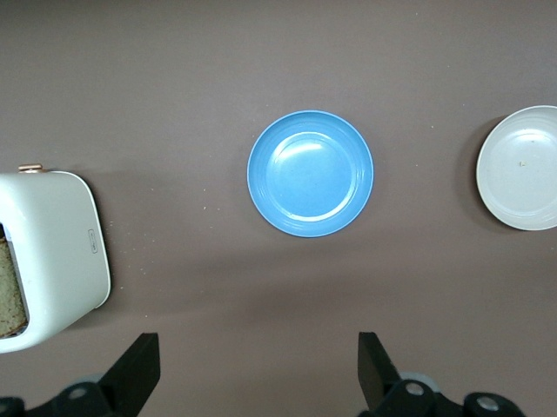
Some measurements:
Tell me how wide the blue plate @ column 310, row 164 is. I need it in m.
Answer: roughly 0.198 m
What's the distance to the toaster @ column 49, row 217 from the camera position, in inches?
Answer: roughly 17.0 in
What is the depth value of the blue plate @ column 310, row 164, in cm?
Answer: roughly 54.3 cm
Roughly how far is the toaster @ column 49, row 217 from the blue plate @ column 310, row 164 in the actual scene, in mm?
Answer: roughly 373 mm
